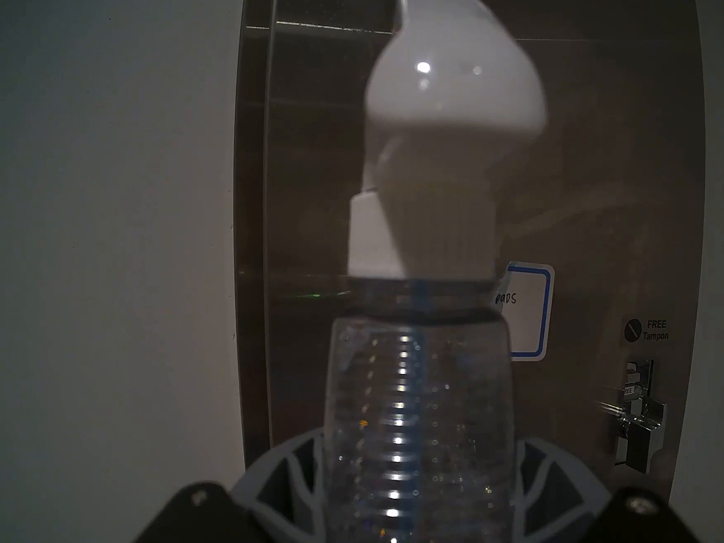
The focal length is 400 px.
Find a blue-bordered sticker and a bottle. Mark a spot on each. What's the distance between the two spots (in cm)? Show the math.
Blue-bordered sticker: at (524, 292), depth ≈ 23.6 cm
Bottle: at (417, 409), depth ≈ 8.7 cm
Difference in the image plane ≈ 7.1 cm
Depth difference = 23.6 − 8.7 = 14.9 cm
Distance = √(difference in the image plane² + depth difference²) = √(7.1² + 14.9²) = 16.5 cm
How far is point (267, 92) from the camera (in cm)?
17.7
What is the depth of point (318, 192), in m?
0.191
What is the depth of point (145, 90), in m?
0.199
